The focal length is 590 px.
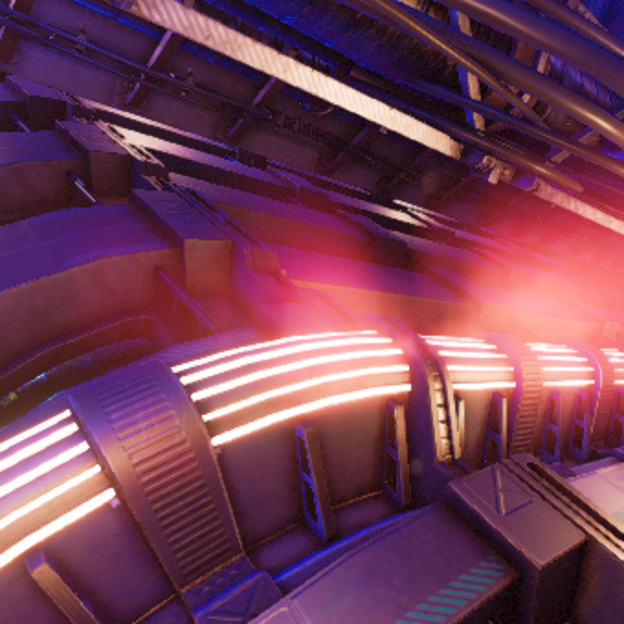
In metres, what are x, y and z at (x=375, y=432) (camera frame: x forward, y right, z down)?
(4.42, 0.51, 0.92)

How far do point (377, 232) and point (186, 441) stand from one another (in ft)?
30.1

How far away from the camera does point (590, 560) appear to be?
3236 mm

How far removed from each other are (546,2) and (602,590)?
4.67 metres

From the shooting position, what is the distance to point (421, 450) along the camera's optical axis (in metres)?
4.45

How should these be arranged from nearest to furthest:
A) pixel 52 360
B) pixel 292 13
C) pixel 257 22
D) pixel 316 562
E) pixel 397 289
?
pixel 316 562
pixel 292 13
pixel 52 360
pixel 257 22
pixel 397 289

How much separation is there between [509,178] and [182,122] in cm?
498

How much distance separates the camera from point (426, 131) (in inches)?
242

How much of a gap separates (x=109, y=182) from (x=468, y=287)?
5898 millimetres

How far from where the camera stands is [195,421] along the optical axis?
11.8 feet

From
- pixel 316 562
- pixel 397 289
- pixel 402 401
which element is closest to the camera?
pixel 316 562

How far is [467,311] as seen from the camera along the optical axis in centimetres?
970

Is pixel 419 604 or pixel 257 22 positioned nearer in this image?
pixel 419 604

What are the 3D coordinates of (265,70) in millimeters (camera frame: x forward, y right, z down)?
(4984, -317, -1917)

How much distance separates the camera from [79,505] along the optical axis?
11.2ft

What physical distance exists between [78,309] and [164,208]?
1583mm

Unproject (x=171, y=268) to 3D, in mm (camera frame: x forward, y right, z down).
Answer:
(6473, -1366, -419)

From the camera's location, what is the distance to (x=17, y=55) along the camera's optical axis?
8024 mm

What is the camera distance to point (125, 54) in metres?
8.70

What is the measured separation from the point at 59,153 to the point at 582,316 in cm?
1077

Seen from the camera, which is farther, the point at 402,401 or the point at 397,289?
the point at 397,289

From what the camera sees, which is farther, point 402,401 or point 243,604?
point 402,401

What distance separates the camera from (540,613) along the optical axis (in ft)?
10.1
